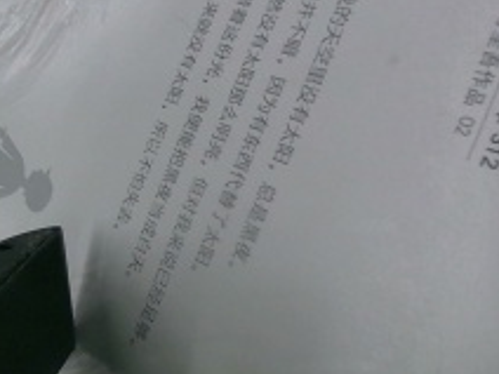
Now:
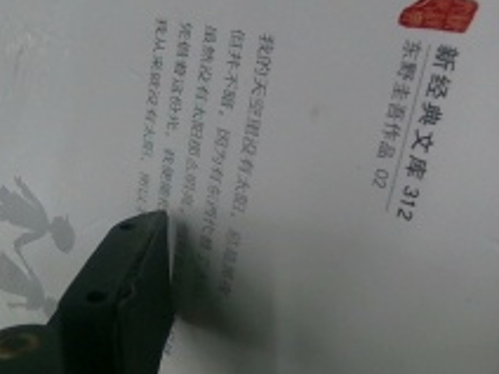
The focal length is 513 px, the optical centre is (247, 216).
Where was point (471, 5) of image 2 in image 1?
moved
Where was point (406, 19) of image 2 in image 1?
moved
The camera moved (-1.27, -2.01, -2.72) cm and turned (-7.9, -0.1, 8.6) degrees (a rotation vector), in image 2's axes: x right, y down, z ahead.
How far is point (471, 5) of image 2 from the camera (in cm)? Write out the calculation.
Match in image 1: it moved, so can't triangulate
Estimated depth ≈ 7.2 cm
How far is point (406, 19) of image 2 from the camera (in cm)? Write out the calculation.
Match in image 1: it moved, so can't triangulate
Estimated depth ≈ 7.7 cm
